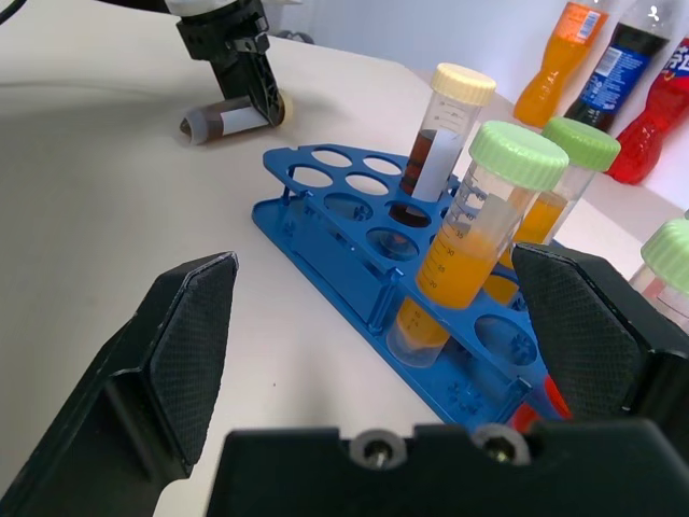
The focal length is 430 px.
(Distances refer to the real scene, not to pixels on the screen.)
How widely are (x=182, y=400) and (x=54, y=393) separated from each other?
0.117 m

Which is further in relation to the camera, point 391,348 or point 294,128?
point 294,128

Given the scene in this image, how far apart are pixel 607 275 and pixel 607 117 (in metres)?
0.638

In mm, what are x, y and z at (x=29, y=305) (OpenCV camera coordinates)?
(-131, 20, 178)

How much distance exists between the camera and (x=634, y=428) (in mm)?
46

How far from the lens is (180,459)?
70 millimetres

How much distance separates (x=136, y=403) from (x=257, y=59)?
318 mm

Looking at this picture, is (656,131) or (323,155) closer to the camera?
(323,155)

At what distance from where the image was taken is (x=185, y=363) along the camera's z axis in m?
0.071

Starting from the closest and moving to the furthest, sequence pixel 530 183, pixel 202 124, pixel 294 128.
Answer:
pixel 530 183 → pixel 202 124 → pixel 294 128

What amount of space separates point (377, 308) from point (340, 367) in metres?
0.034

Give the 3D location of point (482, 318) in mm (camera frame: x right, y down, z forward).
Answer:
(65, 27, 192)

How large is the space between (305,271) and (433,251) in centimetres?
8.5

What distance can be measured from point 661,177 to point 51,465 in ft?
2.309

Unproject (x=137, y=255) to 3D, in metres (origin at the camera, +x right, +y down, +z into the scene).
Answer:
(-0.104, -0.002, 0.218)

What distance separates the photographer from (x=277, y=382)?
0.599ft

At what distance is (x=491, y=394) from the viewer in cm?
19.5

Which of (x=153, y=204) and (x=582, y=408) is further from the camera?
(x=153, y=204)

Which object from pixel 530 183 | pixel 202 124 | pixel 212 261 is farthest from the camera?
pixel 202 124

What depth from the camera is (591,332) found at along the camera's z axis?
0.072 m

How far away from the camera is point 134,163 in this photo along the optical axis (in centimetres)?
28.3

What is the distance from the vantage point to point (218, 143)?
338 mm

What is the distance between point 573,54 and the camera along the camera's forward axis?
0.612m
